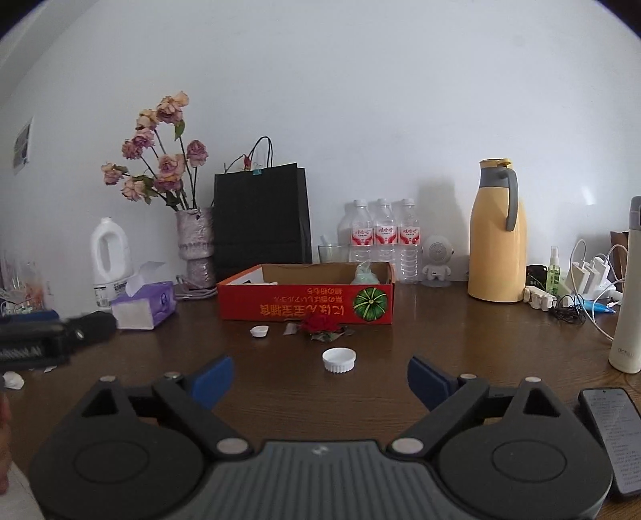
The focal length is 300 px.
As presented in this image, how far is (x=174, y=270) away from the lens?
95.4 centimetres

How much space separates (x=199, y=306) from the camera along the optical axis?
0.652m

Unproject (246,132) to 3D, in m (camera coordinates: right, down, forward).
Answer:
(-0.229, -0.469, 0.791)

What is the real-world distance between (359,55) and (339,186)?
42.0cm

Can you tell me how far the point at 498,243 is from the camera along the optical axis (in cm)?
53.2

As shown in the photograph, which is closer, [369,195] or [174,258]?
[369,195]

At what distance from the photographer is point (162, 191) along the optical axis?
755 millimetres

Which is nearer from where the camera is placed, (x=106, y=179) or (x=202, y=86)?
(x=106, y=179)

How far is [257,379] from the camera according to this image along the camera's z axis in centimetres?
34.3

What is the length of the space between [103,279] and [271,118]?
63.5cm

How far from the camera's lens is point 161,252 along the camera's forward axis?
0.949 m

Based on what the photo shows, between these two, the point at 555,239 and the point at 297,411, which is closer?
the point at 297,411

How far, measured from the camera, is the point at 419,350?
1.299 ft

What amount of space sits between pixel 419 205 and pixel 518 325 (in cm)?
44.0

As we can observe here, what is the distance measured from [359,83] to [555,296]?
0.742 m

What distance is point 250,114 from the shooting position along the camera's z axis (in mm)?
774

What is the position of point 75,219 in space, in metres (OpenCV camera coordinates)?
(-1.165, -0.325, 1.017)

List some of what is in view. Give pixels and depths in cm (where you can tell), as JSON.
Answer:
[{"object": "white flask", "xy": [627, 304]}, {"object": "larger white lid", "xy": [339, 360], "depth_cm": 35.9}, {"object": "yellow thermos", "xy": [497, 236], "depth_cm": 53.0}, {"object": "small white cap", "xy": [259, 331], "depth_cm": 46.6}, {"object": "red cardboard box", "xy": [305, 306], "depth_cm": 51.3}, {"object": "clear scrap", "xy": [289, 329]}]
